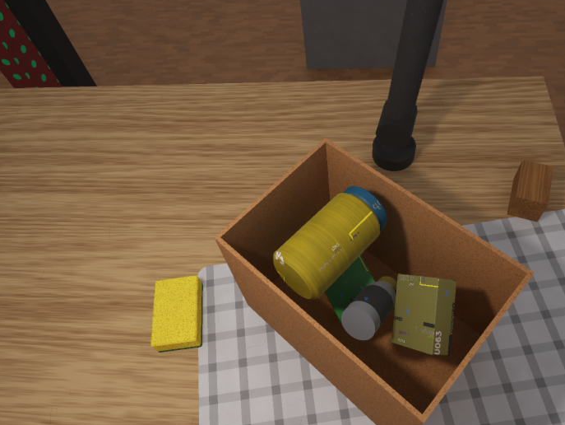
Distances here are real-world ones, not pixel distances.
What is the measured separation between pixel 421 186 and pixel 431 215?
0.28 metres

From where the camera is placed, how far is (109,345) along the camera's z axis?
75.5 centimetres

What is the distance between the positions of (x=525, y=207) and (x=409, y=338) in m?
0.35

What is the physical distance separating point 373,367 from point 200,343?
10.17 inches

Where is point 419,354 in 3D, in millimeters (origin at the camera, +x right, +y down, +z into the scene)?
(196, 204, 684)

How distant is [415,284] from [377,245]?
18.1 cm

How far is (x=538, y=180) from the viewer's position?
751 mm

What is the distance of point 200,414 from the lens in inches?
26.90

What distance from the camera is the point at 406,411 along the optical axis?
1.506ft

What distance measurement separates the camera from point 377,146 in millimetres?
852

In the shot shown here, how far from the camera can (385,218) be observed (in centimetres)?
58.5

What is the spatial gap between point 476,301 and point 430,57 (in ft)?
4.95

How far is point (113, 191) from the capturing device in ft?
3.00

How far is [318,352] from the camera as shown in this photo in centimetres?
58.7

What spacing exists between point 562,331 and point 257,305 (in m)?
0.44

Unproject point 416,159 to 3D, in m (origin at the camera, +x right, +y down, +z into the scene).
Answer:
(0.247, -0.098, 0.869)

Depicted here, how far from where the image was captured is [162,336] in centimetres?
71.5

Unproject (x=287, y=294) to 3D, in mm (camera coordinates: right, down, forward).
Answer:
(8, 129, 758)
